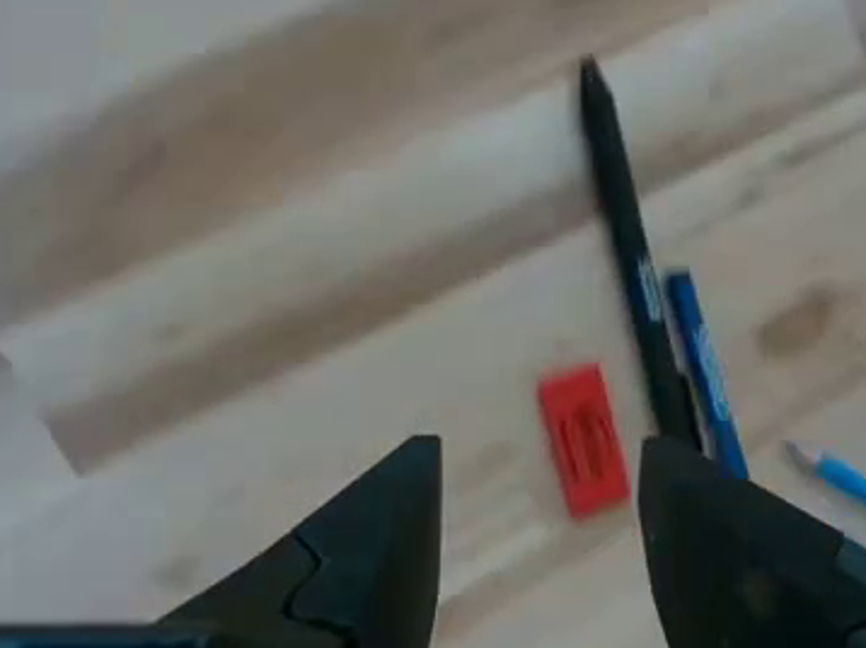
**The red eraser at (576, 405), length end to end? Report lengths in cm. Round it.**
5 centimetres.

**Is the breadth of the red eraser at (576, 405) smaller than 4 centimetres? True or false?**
True.

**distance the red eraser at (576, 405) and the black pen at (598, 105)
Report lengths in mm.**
92 millimetres.

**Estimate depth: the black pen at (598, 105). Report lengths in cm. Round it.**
23 centimetres.

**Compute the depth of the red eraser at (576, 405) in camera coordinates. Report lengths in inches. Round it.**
10 inches.

